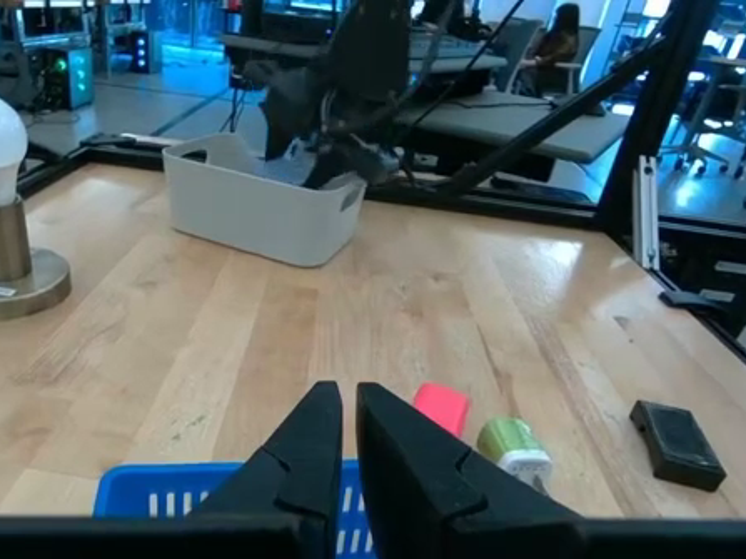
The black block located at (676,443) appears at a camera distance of 33.8 centimeters.
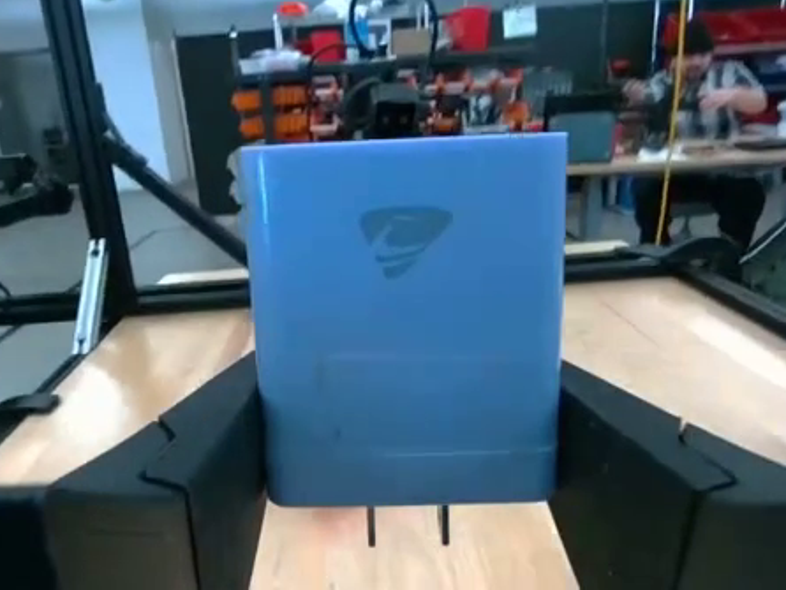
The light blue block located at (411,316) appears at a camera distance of 8.2 centimeters.
